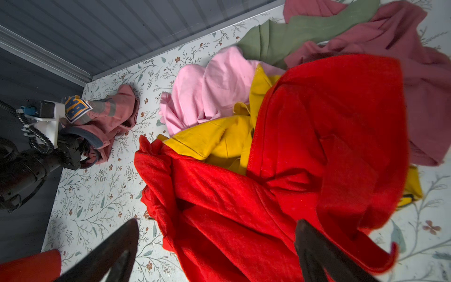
The TCP must translate sideways to align with the light pink garment located at x=207, y=89, by 14 millimeters left.
The TCP must translate sideways to align with the cloth located at x=387, y=36, by 225 millimeters right.
The distance between the lens and the light pink garment located at x=207, y=89 is 277 millimeters.
The range from the camera to the cloth located at x=387, y=36 is 206 millimeters.
Per the wrist feed, pointing the jaws at the cloth located at x=387, y=36 needs a move up.
